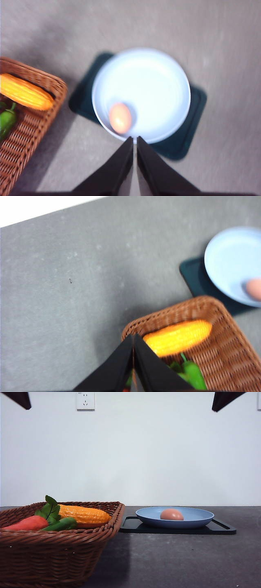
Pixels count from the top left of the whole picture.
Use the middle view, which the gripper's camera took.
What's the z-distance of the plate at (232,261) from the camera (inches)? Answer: 18.4 inches
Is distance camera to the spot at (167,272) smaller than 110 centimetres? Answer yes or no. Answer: yes
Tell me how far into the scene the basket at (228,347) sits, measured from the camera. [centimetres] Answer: 33.5 centimetres
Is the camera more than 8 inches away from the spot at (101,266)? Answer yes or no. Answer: yes
